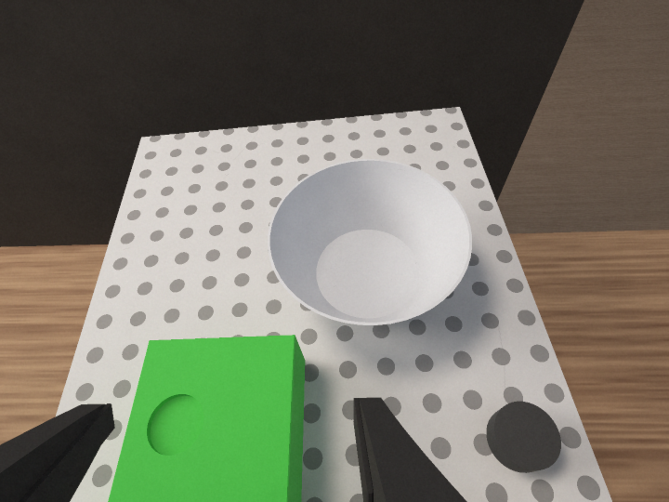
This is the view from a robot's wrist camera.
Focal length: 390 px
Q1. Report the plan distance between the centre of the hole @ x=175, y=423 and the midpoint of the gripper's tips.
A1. 2.1 inches

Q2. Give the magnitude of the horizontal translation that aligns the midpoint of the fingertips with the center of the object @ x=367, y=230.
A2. 4.6 inches

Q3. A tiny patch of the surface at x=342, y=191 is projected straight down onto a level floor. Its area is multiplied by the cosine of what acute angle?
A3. 64°

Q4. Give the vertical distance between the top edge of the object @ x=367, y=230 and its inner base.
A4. 1.8 inches

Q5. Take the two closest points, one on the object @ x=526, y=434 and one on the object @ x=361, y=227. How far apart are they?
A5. 2.4 inches

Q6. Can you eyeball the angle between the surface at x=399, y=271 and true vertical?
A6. 90°

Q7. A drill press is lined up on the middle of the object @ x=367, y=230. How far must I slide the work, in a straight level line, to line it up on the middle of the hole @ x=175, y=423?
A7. 5.3 inches

